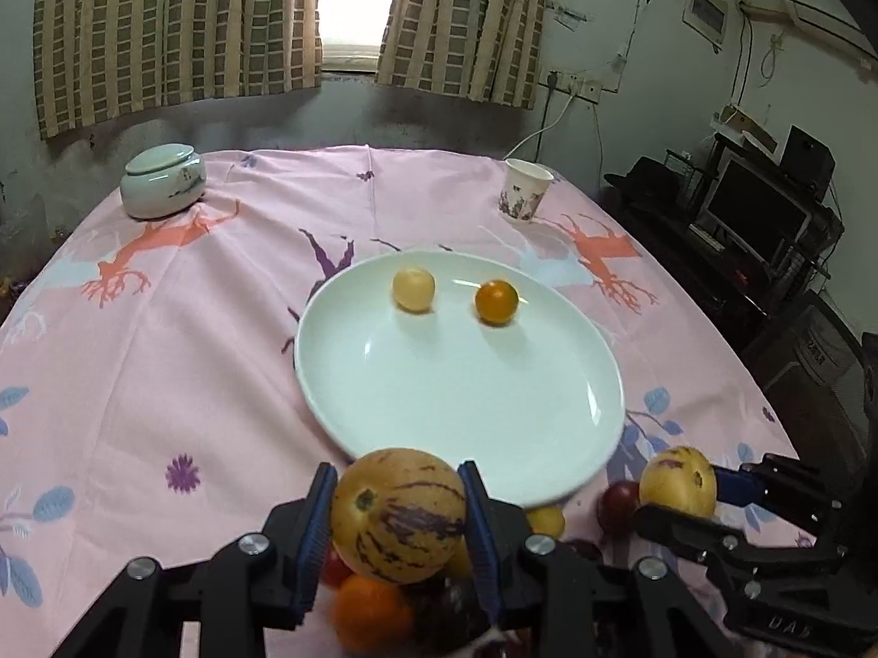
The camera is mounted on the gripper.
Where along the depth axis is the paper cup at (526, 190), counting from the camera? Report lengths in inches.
The camera is 18.3 in from the paper cup at (526, 190).
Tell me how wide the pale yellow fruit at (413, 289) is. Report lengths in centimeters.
Roughly 3.7 cm.
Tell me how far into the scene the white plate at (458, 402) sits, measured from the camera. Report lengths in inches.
Estimated at 11.0 in.
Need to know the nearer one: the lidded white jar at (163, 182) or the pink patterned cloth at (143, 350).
The pink patterned cloth is nearer.
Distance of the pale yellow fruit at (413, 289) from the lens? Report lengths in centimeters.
Around 32.1 cm.
